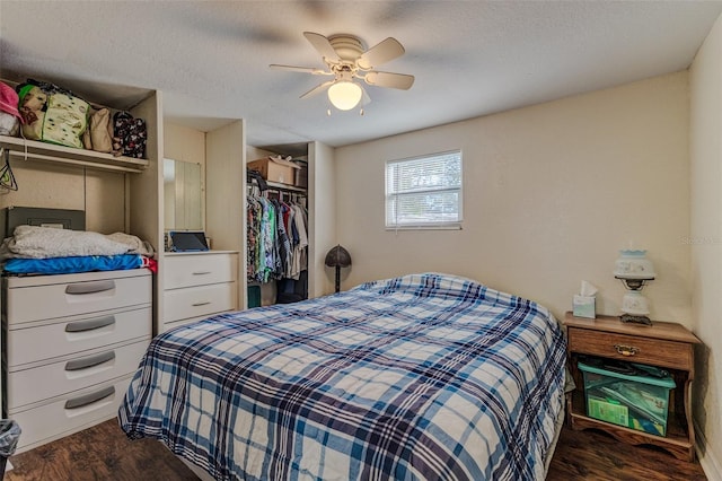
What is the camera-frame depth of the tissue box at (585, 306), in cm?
230.7
